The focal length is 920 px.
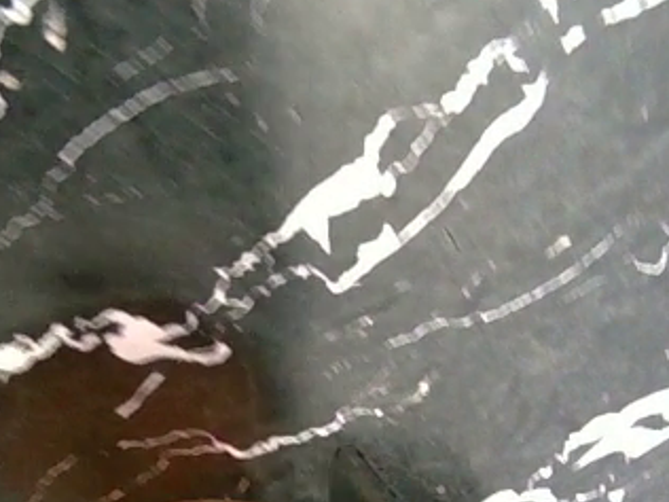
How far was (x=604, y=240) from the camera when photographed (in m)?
0.162

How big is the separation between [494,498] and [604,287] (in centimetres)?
5.6

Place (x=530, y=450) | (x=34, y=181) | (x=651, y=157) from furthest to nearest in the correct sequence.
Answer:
(x=530, y=450) > (x=651, y=157) > (x=34, y=181)

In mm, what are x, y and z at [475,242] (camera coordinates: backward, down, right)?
(-155, -1, 22)

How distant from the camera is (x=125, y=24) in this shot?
0.387ft

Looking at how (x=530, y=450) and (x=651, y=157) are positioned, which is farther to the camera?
(x=530, y=450)

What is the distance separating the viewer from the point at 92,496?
0.166m

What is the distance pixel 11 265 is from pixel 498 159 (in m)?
0.075

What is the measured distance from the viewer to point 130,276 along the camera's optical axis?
0.140 metres

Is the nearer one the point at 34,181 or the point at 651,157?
the point at 34,181

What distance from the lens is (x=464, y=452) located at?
0.610 ft

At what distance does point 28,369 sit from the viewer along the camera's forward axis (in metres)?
0.145

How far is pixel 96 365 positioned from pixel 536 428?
9.0cm

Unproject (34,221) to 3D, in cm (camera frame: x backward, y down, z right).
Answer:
(-13.0, -0.4, -4.4)

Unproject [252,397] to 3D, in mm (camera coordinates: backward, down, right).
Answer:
(-162, 26, -15)

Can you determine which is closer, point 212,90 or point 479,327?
point 212,90

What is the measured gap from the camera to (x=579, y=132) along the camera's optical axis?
0.148 metres

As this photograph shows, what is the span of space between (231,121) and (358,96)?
1.8 centimetres

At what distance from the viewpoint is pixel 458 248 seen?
0.507 ft

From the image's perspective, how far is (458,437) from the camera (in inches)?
7.18

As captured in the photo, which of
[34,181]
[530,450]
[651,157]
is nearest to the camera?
[34,181]

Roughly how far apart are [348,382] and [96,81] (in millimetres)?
72

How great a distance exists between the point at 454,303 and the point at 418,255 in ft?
0.045
